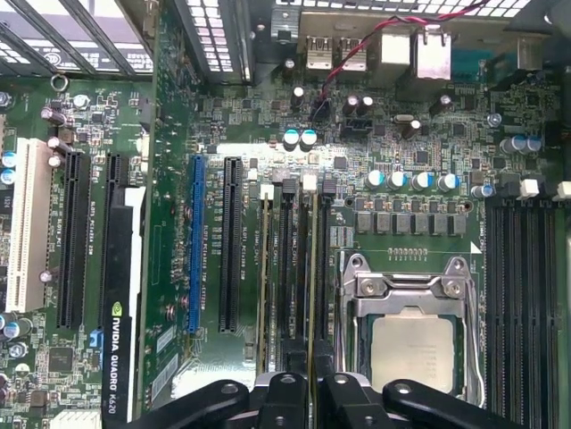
For this image, is the camera closer to the spot at <98, 94> or not, when compared with the spot at <533, 18>? Answer yes or no.

No

For this image, determine the depth of the spot at <103, 208>. (Unit: inches)

I'd estimate 7.4 in.

how far away is the spot at <355, 131> from the camera in this shot
(Unit: inches)

Roughly 7.3 in from the viewpoint.

